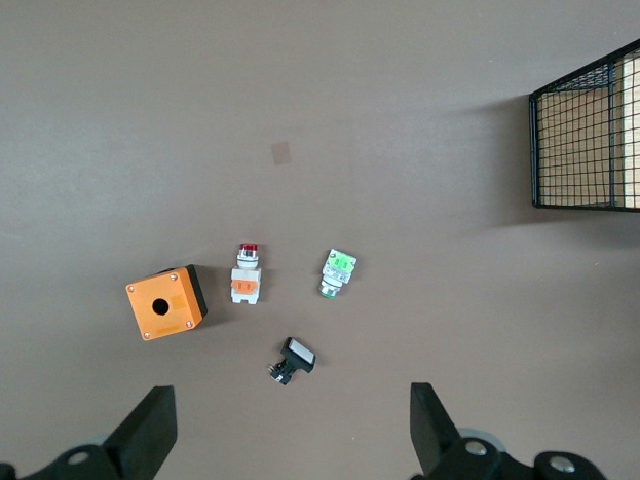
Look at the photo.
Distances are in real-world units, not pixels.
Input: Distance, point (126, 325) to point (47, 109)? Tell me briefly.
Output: Estimated: 12.5 in.
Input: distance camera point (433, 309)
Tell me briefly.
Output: Somewhere near 22.6 in.
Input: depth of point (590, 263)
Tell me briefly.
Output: That's 22.3 in.
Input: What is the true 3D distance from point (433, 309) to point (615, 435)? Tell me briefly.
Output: They're about 13.6 in apart.
